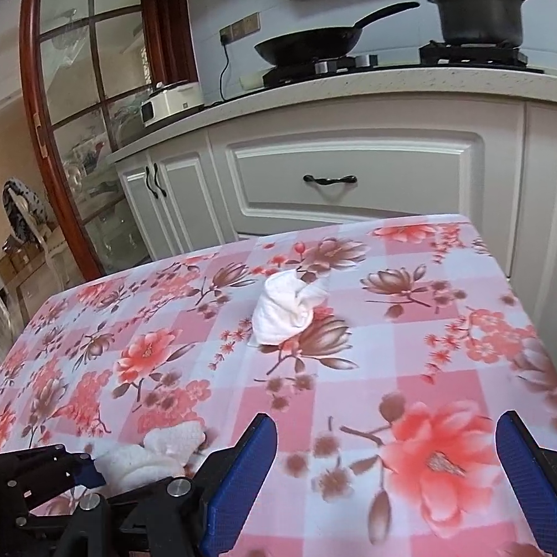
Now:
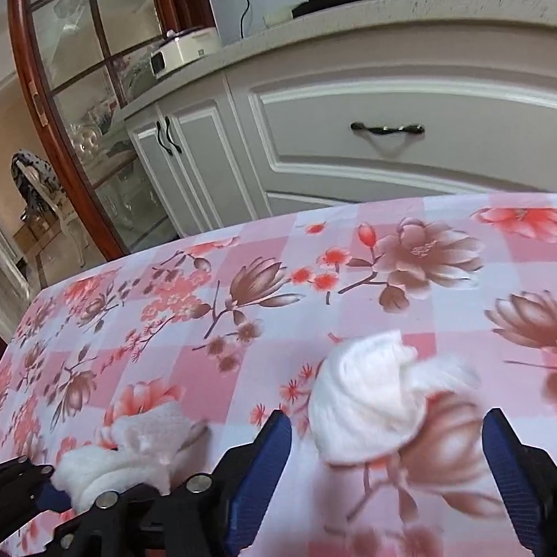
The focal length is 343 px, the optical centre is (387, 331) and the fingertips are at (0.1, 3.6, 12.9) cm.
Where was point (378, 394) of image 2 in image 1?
[283, 296]
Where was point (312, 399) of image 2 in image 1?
[254, 312]
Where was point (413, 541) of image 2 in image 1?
[300, 381]
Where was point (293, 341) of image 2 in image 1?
[249, 300]
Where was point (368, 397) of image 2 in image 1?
[278, 297]
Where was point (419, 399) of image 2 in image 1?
[308, 308]
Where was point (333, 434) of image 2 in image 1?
[262, 325]
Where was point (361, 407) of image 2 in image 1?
[275, 305]
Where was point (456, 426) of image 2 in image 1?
[332, 330]
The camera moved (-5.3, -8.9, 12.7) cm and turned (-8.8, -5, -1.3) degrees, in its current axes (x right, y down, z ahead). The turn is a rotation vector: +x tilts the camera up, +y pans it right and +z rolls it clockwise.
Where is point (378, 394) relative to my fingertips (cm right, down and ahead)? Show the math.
In image 1: (283, 296)
Lens distortion: small
With the camera's turn undone = (283, 296) rotated by (8.8, 5, 1.3) degrees = (314, 241)
Shift in y = 241 - 394 = -153 px
Pixels from centre = 241 - 331 = -90 px
Depth = (focal length × move down - pixels from centre × move ahead) / shift = (343 × (-8.9) - (-90) × 12.7) / (-153) = (-3052.7 - (-1143)) / (-153) = -1909.7 / (-153) = 12.5 cm
Right of the camera = (x - centre x) × depth / focal length = (378 - 387) × 12.5 / 343 = -0.3 cm
Down from the camera = (y - centre y) × depth / focal length = (394 - 331) × 12.5 / 343 = 2.3 cm
From the fingertips = (right, down, depth) - fingertips = (-0.3, 2.3, 12.5) - (0.1, 3.6, 12.9) = (-0.4, -1.3, -0.4) cm
Between the fingers? maybe
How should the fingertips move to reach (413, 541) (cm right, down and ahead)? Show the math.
In image 1: (300, 381)
Lens distortion: too large to triangulate
Depth by eye ≈ 12.1 cm
Right of the camera ≈ 1.1 cm
Down from the camera ≈ 8.6 cm
From the fingertips = (right, down, depth) - fingertips = (1.1, 8.6, 12.1) - (0.1, 3.6, 12.9) = (1.0, 5.0, -0.8) cm
Between the fingers? no
